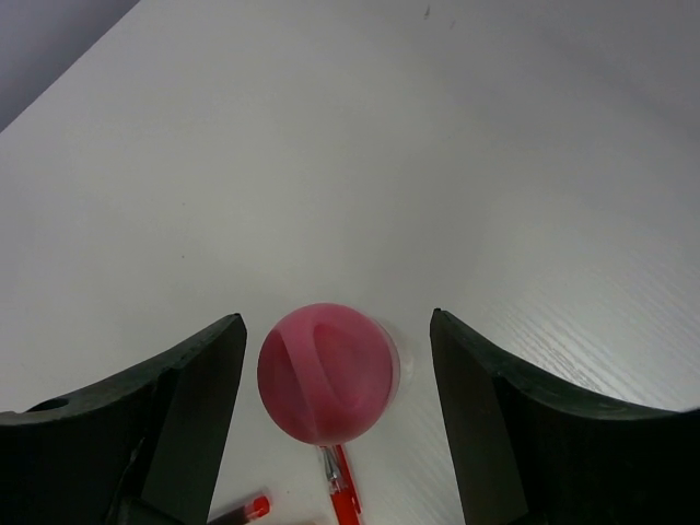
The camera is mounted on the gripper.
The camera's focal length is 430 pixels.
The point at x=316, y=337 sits 12.3 cm from the camera.
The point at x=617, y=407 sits 6.9 cm from the camera.
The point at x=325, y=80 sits 28.6 cm from the camera.
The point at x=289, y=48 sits 29.5 cm from the camera.
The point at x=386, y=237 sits 25.7 cm from the camera.
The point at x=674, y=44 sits 25.5 cm from the camera.
